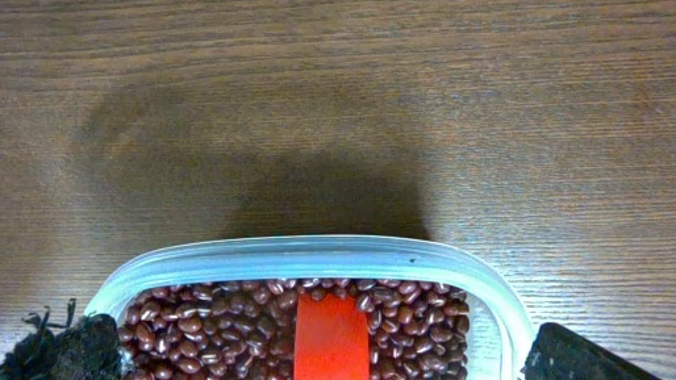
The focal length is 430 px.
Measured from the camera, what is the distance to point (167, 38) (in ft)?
0.648

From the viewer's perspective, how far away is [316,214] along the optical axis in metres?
0.212

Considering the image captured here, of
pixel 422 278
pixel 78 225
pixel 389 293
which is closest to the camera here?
pixel 422 278

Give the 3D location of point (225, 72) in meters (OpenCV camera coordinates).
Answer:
(-0.053, -0.055, 0.200)

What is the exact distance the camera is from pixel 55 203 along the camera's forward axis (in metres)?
0.216

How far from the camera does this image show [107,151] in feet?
0.688

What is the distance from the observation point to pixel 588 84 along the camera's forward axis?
0.195 m

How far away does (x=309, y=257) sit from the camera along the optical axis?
0.458 ft

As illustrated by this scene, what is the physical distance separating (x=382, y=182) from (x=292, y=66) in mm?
69

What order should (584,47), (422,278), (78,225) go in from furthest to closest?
(78,225), (584,47), (422,278)

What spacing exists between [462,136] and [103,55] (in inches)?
6.90

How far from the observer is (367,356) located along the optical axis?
0.549ft

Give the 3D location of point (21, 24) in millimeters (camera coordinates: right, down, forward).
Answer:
(-152, -80, 199)

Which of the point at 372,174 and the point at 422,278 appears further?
the point at 372,174

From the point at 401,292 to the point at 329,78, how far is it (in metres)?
0.101

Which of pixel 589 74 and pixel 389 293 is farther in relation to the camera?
pixel 589 74

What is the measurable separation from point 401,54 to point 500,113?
0.175 feet

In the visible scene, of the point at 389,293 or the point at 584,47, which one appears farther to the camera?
the point at 584,47

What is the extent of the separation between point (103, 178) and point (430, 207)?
0.540ft

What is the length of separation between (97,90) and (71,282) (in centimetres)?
10.3

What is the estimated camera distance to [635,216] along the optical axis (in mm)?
206

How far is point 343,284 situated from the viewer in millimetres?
170

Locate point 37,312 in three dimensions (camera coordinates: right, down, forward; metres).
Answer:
(-0.164, 0.067, 0.229)
